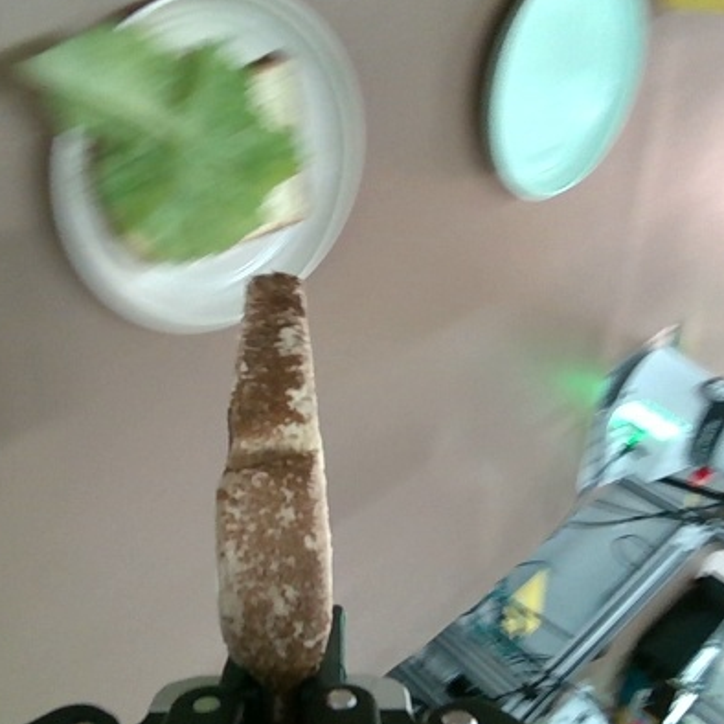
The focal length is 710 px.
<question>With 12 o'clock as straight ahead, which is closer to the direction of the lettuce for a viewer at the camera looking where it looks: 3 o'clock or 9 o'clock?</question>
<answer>9 o'clock.</answer>
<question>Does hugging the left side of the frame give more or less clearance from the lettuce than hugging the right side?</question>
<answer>Less.</answer>
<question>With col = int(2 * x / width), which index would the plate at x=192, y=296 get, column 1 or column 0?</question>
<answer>Column 0.</answer>
